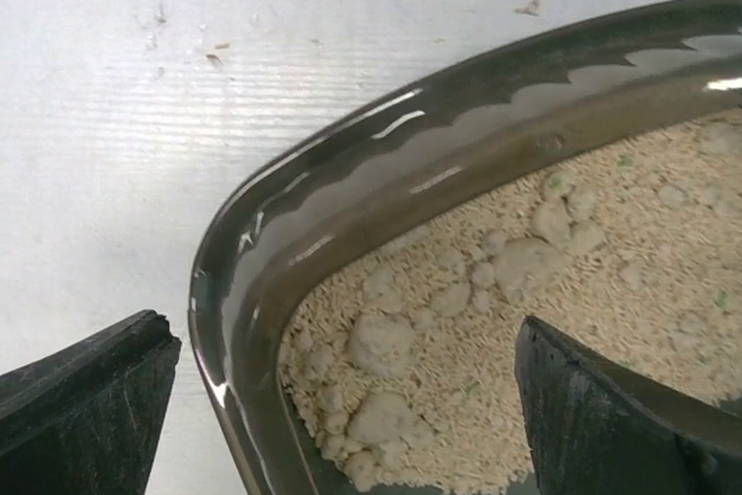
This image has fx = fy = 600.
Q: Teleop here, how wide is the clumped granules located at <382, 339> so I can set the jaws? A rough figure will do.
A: Roughly 3 cm.
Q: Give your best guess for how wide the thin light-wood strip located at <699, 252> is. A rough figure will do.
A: No thin light-wood strip visible.
